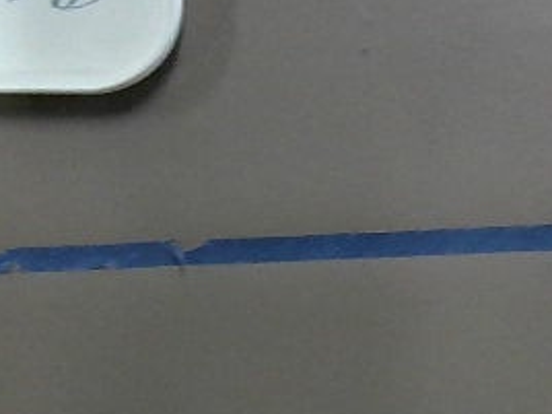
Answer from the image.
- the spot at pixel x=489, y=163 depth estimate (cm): 35.8
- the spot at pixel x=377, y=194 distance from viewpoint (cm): 36.6
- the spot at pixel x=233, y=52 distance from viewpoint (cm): 38.3
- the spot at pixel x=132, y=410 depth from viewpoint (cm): 38.1
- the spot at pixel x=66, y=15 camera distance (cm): 39.7
